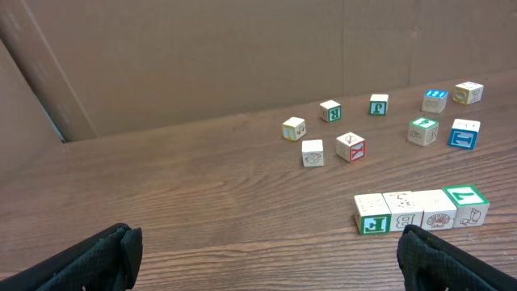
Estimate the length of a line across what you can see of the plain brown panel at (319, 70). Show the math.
True size ≈ 108.5 cm
Opposite edges: (21, 70), (500, 70)
Size in the image = 500 - 21 = 479 px
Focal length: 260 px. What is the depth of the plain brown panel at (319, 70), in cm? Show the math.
Distance from the camera = focal length × true size / size in the image = 260 × 108.5 / 479 = 58.9 cm
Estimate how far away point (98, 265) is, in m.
0.078
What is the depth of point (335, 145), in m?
0.438
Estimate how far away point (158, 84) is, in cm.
61.1
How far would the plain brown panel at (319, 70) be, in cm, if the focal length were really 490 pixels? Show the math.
Distance from the camera = focal length × true size / size in the image = 490 × 108.5 / 479 = 111.0 cm
